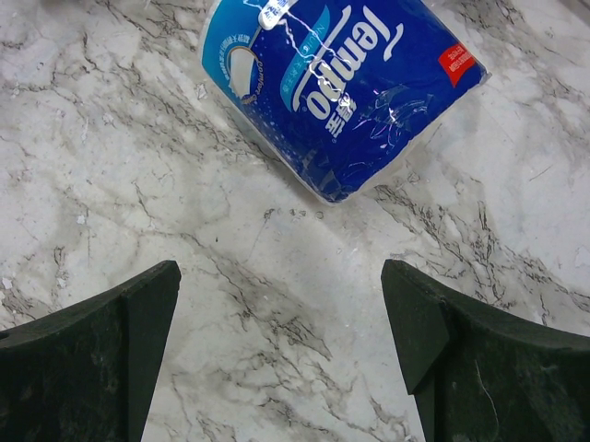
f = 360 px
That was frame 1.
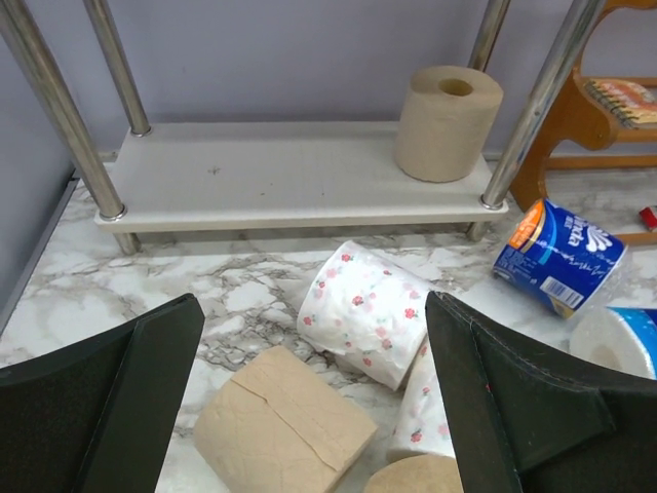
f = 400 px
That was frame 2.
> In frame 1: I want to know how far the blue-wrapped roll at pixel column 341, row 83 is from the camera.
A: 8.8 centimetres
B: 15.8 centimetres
B
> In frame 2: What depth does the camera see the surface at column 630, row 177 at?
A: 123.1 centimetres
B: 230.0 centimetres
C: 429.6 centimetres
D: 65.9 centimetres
D
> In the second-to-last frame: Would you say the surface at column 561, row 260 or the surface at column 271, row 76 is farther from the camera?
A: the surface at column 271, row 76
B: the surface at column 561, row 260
B
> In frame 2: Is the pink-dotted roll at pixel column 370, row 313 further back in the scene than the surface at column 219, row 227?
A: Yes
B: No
B
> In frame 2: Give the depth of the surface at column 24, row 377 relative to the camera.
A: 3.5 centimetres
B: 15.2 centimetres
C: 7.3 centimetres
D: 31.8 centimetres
C
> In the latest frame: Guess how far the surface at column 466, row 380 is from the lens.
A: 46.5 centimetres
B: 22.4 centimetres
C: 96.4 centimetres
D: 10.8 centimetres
D
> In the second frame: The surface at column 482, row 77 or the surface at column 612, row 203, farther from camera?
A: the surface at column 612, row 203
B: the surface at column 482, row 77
A
